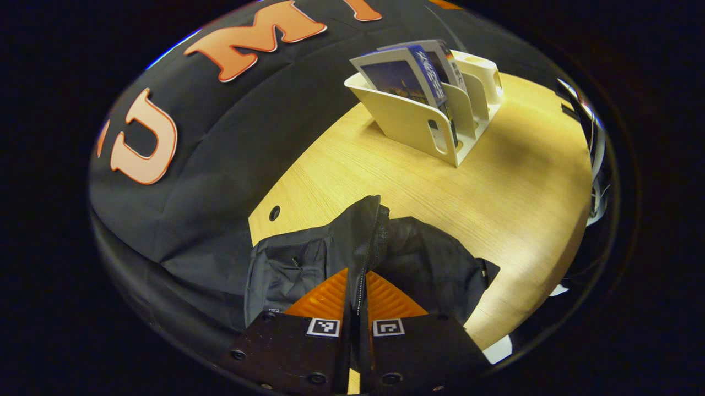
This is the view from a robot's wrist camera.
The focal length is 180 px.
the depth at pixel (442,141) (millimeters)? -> around 264 millimeters
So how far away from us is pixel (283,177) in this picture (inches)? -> around 24.3 inches
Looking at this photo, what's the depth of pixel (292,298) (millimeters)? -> around 259 millimeters
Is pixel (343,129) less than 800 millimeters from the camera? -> yes
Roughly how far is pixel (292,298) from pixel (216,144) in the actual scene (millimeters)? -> around 519 millimeters
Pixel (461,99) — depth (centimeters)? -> around 21.0 centimeters
